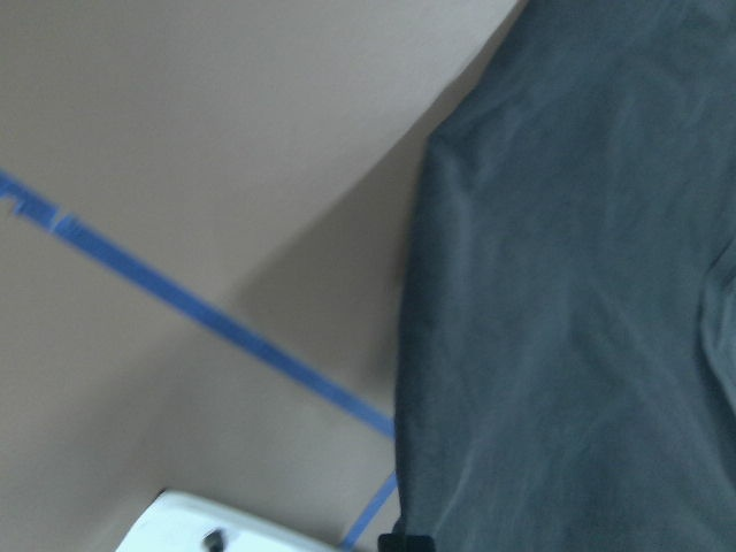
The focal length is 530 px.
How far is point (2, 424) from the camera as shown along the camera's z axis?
229mm

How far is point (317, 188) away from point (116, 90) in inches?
3.71

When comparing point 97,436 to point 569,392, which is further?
point 569,392

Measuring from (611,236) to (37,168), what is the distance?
298 mm

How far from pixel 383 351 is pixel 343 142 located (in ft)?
0.38

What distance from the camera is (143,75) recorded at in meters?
0.21

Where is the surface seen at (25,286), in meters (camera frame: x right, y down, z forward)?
(-0.139, 0.003, 0.217)

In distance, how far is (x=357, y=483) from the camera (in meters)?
0.32

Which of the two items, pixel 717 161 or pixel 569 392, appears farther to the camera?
pixel 717 161

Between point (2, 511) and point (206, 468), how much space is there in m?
0.09

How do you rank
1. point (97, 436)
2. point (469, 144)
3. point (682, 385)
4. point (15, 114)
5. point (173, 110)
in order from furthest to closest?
point (682, 385), point (469, 144), point (97, 436), point (173, 110), point (15, 114)

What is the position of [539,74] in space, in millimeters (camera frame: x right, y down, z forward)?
(92, -110, 286)

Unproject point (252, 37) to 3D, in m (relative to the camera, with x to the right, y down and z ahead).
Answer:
(-0.049, -0.103, 0.227)

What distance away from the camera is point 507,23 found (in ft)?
0.91

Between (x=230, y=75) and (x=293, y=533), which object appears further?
(x=293, y=533)

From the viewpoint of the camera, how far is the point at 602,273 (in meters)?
0.32

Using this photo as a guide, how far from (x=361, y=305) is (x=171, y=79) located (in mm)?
141

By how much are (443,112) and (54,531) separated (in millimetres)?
279

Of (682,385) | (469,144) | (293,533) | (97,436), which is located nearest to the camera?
(97,436)

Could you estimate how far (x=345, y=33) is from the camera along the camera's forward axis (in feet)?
0.80

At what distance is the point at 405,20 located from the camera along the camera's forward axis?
254 mm

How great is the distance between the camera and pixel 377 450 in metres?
0.32

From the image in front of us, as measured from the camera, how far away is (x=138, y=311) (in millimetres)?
239
